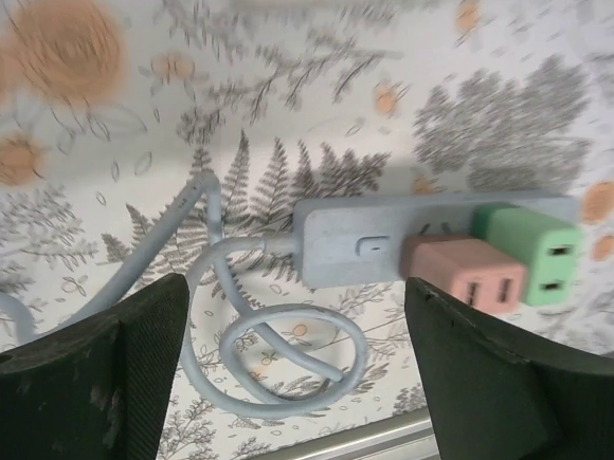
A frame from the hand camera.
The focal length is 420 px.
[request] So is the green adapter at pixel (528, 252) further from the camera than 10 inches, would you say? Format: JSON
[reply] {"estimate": false}
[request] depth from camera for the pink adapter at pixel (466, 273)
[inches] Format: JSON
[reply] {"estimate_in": 7.2}
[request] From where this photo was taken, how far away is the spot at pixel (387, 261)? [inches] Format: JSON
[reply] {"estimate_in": 8.8}
